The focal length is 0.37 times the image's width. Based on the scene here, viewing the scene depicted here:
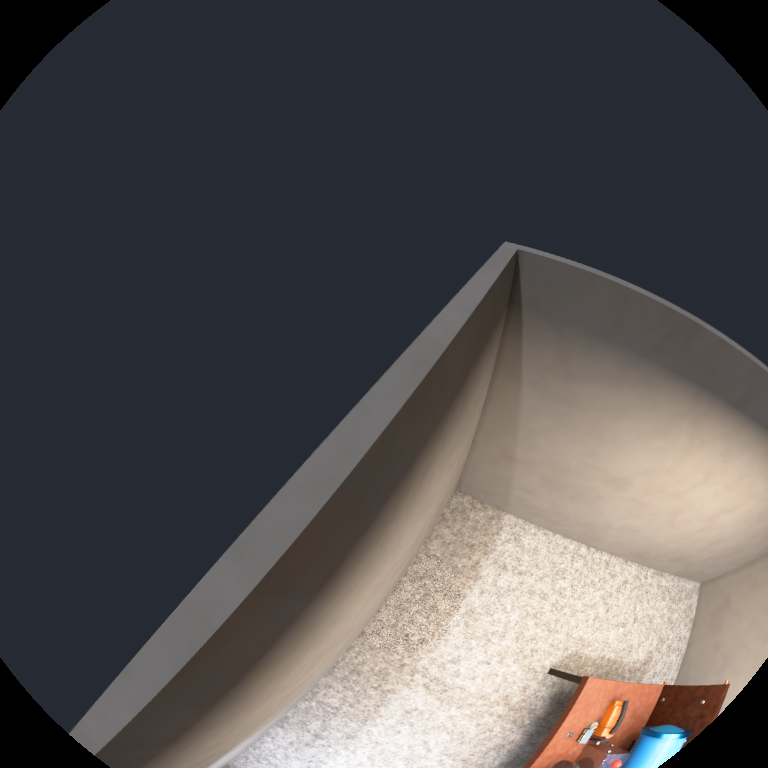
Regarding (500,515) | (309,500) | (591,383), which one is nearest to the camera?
(309,500)

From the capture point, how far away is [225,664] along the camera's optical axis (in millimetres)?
293

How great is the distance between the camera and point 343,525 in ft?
1.70

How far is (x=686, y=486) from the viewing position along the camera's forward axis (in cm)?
114.4

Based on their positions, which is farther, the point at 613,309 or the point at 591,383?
the point at 591,383

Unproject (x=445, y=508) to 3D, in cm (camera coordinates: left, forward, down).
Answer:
(-69.1, 293.4, 139.9)

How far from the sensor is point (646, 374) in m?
1.06

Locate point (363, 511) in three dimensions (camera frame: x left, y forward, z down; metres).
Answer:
(0.046, 0.588, 0.284)

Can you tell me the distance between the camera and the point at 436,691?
1.50 metres

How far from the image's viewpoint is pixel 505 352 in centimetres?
158.8

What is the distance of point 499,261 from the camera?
1.03 meters

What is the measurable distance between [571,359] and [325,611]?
1627 mm

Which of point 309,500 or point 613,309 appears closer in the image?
point 309,500

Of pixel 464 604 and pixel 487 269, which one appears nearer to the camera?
pixel 487 269

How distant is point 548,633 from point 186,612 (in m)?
3.29

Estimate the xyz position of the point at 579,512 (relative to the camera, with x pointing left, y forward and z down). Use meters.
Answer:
(-1.860, 2.063, 1.223)

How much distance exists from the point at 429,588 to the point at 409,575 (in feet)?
0.83

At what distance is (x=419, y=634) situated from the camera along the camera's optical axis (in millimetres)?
1980

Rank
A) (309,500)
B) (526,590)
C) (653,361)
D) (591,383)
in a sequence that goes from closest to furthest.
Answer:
(309,500)
(653,361)
(591,383)
(526,590)

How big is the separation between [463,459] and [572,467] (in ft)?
3.05

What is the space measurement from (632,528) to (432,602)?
2115 millimetres

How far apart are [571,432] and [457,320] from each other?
1.49 meters

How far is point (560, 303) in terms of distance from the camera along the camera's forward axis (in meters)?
1.19
